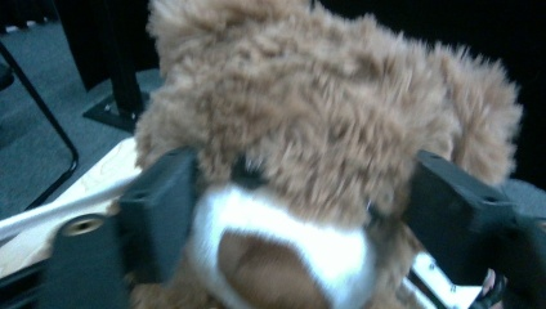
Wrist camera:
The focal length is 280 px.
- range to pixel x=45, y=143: 1163 mm
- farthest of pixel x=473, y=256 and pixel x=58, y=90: pixel x=58, y=90
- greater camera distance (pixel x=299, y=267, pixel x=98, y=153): pixel x=98, y=153
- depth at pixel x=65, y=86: 1449 mm
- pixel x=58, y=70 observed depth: 1542 mm
